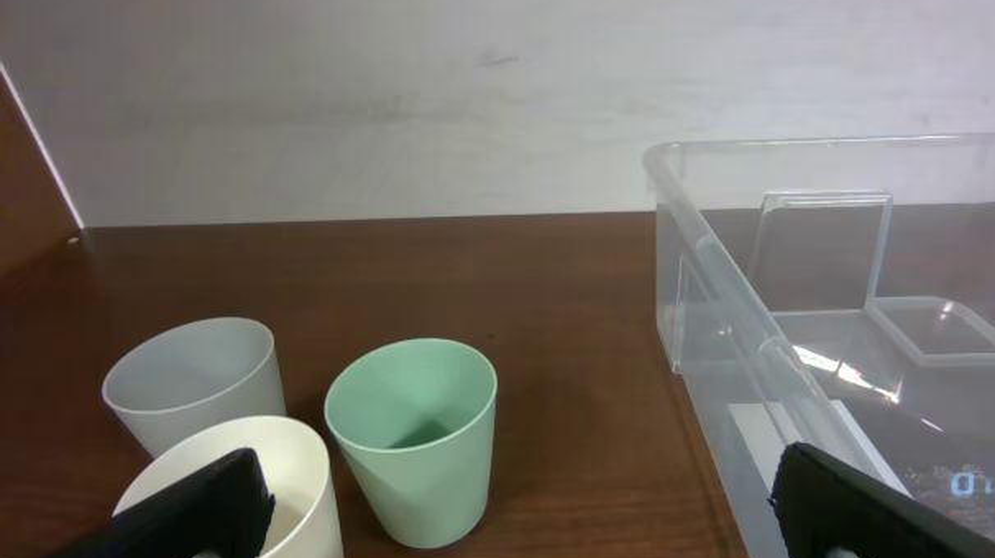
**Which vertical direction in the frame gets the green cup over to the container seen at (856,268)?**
Up.

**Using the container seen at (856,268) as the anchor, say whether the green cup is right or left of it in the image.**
Left.

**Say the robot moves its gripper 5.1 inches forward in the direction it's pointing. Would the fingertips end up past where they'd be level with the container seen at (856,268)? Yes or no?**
No.

